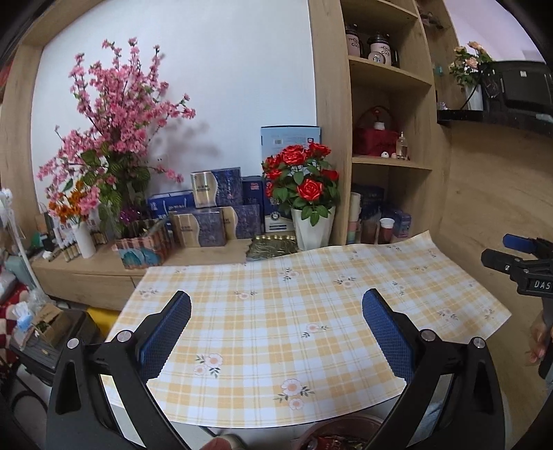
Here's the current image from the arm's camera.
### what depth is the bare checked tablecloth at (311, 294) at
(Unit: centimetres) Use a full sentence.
Looking through the camera, the bare checked tablecloth at (311, 294) is about 57.9 centimeters away.

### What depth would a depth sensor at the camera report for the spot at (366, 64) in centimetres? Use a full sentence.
The spot at (366, 64) lies at roughly 53.3 centimeters from the camera.

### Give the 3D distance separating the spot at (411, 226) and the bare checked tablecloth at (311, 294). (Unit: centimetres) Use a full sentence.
In the real scene, the spot at (411, 226) and the bare checked tablecloth at (311, 294) are separated by 68.1 centimeters, point to point.

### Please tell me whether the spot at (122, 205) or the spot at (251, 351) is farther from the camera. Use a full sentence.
Between the spot at (122, 205) and the spot at (251, 351), the one lying at greater depth is the spot at (122, 205).

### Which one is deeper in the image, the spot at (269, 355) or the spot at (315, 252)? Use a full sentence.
Of the spot at (315, 252) and the spot at (269, 355), the more distant from the viewpoint is the spot at (315, 252).

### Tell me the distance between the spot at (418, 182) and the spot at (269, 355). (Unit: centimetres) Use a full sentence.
The straight-line distance between the spot at (418, 182) and the spot at (269, 355) is 92.3 centimeters.

